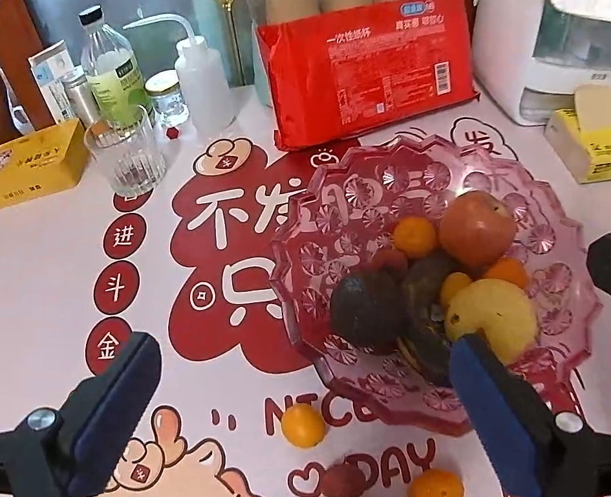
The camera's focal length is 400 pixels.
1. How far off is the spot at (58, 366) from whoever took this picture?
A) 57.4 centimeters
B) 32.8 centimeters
B) 32.8 centimeters
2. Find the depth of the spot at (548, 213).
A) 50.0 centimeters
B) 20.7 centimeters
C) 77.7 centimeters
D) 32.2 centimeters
D) 32.2 centimeters
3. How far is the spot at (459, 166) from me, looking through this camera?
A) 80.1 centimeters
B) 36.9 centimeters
B) 36.9 centimeters
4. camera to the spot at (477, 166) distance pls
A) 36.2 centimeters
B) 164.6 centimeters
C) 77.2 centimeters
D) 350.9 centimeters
A) 36.2 centimeters
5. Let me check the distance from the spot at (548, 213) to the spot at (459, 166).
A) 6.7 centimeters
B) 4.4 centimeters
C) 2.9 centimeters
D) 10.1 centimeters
D) 10.1 centimeters
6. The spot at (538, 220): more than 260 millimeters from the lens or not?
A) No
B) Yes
B) Yes
